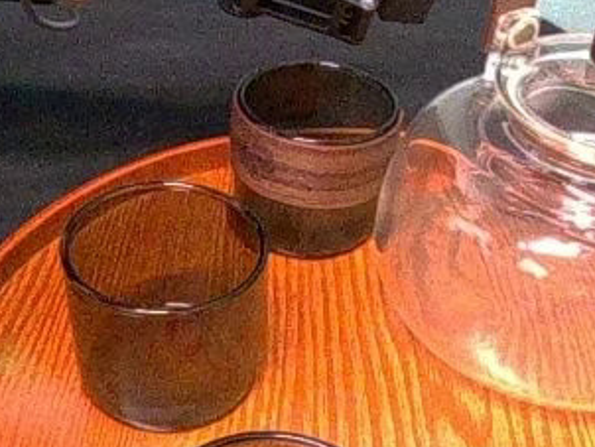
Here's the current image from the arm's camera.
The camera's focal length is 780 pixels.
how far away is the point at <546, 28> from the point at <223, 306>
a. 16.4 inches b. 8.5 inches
a. 16.4 inches
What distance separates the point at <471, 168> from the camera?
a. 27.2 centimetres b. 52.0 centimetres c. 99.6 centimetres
a. 27.2 centimetres
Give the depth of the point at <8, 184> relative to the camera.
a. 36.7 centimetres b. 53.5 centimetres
a. 36.7 centimetres
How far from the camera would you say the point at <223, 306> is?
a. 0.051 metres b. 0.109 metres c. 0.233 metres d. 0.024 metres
c. 0.233 metres
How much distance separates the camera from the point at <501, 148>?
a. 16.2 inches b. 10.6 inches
b. 10.6 inches
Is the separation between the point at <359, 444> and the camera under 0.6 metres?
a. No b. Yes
b. Yes
